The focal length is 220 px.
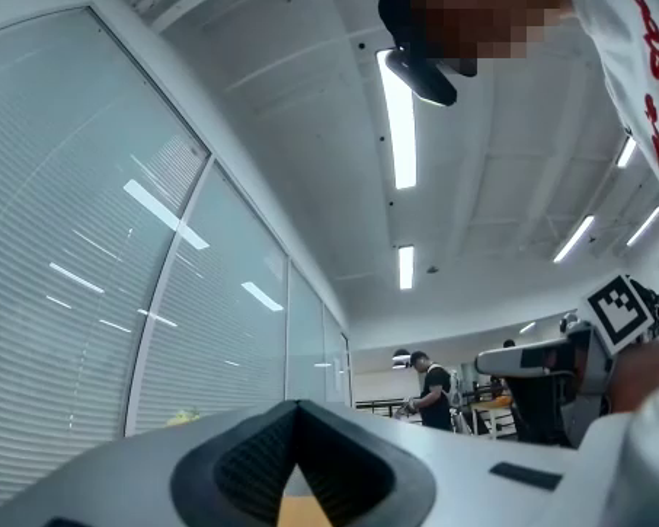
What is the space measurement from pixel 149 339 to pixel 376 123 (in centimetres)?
267.2

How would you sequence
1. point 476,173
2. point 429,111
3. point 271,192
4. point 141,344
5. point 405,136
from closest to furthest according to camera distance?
point 141,344
point 405,136
point 271,192
point 429,111
point 476,173

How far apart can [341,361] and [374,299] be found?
5.900 feet

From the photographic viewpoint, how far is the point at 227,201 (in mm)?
1190

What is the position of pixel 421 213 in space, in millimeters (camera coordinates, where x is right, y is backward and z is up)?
(1393, -3316, 774)

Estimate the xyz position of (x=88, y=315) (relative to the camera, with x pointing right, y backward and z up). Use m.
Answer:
(-0.627, -0.357, -0.114)

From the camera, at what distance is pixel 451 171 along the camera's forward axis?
2777 mm

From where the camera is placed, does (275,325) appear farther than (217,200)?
Yes

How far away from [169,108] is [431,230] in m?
3.731

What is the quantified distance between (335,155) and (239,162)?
135.9 cm

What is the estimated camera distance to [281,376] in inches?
50.96

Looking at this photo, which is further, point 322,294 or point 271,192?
point 322,294

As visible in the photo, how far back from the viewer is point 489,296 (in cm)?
397.5

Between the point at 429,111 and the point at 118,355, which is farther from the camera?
the point at 429,111

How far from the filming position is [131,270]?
53.0cm

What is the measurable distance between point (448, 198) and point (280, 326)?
304.7 cm

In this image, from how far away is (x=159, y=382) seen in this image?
1.658ft

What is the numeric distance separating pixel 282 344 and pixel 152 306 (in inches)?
39.54

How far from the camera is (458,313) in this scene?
4.002m

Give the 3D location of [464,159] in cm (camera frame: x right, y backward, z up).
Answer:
(177.0, -263.9, 137.1)

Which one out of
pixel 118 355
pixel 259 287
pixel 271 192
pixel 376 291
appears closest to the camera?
pixel 118 355

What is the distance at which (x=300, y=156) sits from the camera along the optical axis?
7.917ft

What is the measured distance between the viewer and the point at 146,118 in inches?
26.75
